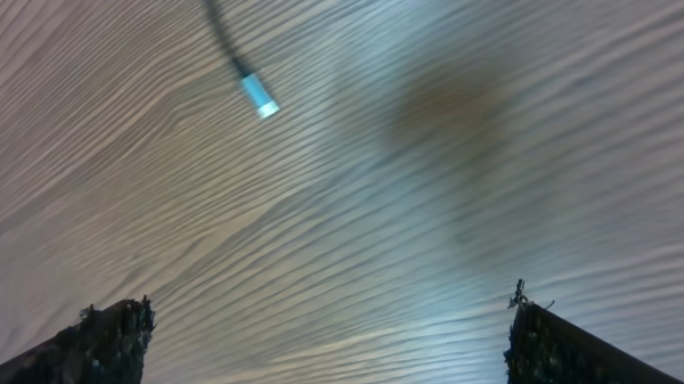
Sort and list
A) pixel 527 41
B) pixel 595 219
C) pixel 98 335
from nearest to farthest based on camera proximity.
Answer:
1. pixel 98 335
2. pixel 527 41
3. pixel 595 219

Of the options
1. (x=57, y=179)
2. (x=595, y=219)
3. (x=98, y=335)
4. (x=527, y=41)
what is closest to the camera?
(x=98, y=335)

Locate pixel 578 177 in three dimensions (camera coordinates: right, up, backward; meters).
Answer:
(0.136, 0.009, -0.214)

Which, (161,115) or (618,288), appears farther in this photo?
(161,115)

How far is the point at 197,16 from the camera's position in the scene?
0.755 ft

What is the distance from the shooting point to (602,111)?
0.201 metres

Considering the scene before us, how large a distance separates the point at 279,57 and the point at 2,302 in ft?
1.252

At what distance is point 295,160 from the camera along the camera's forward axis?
24.7 centimetres

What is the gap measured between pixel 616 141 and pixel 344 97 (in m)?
0.154

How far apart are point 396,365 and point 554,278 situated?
5.12 inches

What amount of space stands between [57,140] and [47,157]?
0.068 feet

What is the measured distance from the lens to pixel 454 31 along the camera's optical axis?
20.3cm

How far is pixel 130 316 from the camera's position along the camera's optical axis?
0.276 feet

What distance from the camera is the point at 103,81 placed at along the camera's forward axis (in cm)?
25.9

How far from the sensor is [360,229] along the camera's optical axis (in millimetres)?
254

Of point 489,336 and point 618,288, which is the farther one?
point 489,336

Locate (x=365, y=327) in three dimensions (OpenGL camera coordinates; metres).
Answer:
(0.017, -0.101, -0.278)

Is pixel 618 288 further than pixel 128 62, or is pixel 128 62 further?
pixel 128 62

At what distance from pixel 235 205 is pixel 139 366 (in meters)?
0.184

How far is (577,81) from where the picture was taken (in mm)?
199

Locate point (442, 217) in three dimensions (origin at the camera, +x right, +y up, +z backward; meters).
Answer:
(0.064, -0.016, -0.239)

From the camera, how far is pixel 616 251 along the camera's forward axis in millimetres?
223

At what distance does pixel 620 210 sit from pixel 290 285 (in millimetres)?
219
